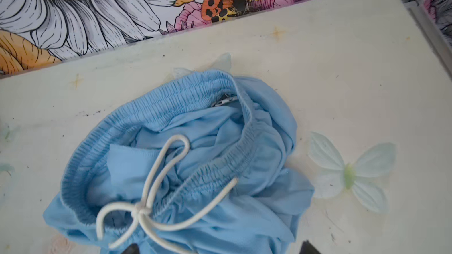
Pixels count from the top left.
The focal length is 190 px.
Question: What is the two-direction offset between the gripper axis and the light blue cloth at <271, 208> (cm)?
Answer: right 5.7 cm and down 6.1 cm

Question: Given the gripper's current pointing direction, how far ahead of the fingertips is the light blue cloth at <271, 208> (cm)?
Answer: 8.9 cm

